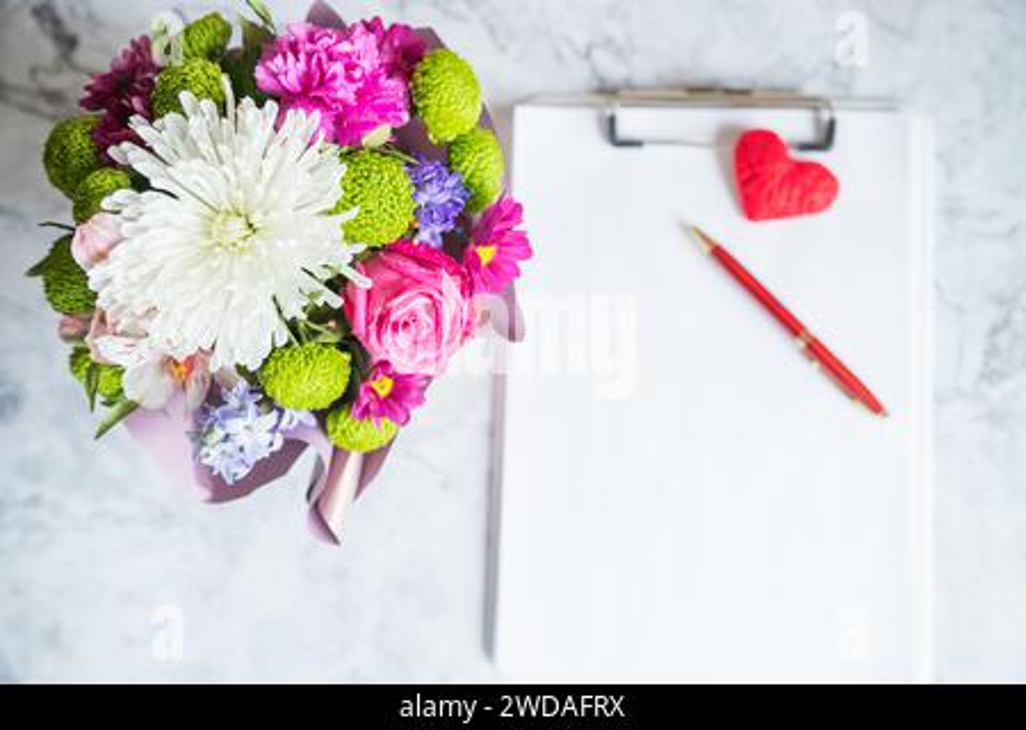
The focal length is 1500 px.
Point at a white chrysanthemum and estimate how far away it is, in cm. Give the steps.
Pixel: (224, 231)
Opposite edges: (167, 354), (288, 112)
Size in the image = √((288 - 167)² + (354 - 112)²) = 271 px
Actual size ≈ 10.9 cm
Depth = focal length · actual size / size in the image = 1500 · 10.9 / 271 = 60.3 cm
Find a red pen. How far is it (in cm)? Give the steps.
Pixel: (794, 327)
Opposite edges: (694, 229), (885, 414)
Size in the image = √((885 - 694)² + (414 - 229)²) = 266 px
Actual size ≈ 14.5 cm
Depth = focal length · actual size / size in the image = 1500 · 14.5 / 266 = 81.8 cm
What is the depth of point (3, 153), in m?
0.835
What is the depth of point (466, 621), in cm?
84.0
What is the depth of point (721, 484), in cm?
82.5
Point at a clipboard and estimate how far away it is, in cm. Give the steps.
Pixel: (714, 400)
Opposite edges: (710, 678), (719, 94)
Size in the image = √((719 - 710)² + (678 - 94)²) = 584 px
Actual size ≈ 32.1 cm
Depth = focal length · actual size / size in the image = 1500 · 32.1 / 584 = 82.4 cm
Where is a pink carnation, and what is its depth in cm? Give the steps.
Pixel: (336, 80)
Opposite edges: (265, 51), (409, 112)
Size in the image = √((409 - 265)² + (112 - 51)²) = 156 px
Actual size ≈ 6.5 cm
Depth = focal length · actual size / size in the image = 1500 · 6.5 / 156 = 62.5 cm
